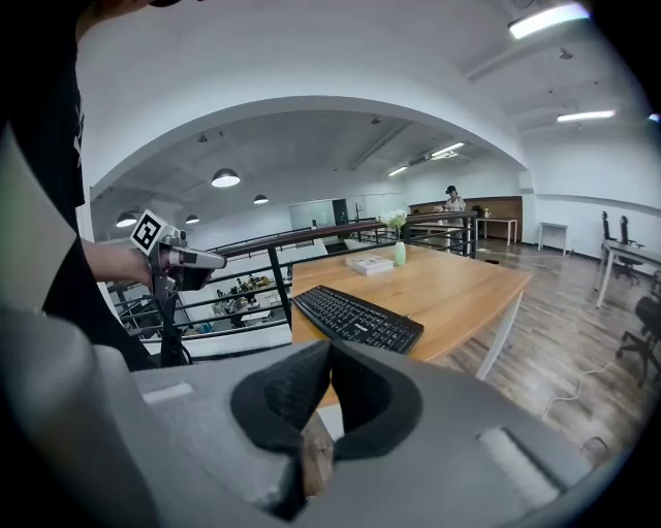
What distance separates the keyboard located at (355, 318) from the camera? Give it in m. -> Approx. 0.387 m
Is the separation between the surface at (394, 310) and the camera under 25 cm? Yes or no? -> No
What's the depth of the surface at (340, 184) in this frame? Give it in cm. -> Approx. 574.8 cm
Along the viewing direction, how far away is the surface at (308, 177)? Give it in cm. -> Approx. 539.3 cm
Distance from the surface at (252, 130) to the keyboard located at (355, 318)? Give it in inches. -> Approx. 165.9 in
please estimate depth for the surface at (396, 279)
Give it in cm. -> Approx. 64.5 cm
